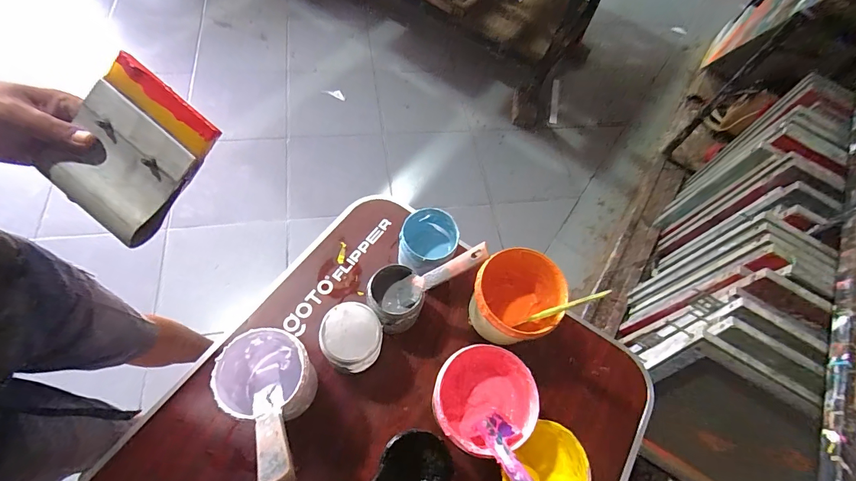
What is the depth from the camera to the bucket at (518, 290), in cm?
59.0
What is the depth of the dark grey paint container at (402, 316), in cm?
58.2
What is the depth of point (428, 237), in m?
0.58
